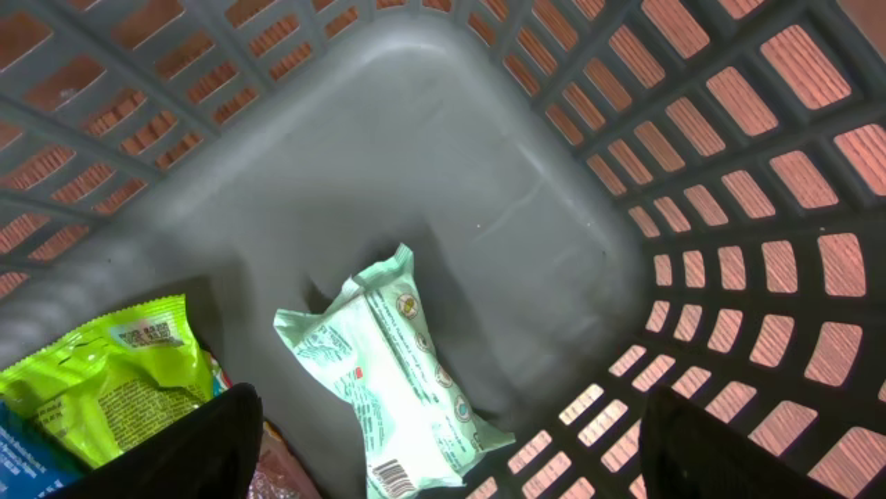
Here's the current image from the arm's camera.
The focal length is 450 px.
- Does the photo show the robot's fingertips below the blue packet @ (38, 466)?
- No.
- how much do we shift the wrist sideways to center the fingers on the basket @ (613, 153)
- 3 inches right.
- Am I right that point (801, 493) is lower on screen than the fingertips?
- Yes.
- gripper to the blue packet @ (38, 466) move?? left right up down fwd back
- 7 inches left / 4 inches down / 3 inches forward.
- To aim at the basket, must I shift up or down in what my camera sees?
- Up.
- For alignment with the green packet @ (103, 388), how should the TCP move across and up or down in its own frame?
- 7 inches left / 3 inches down.
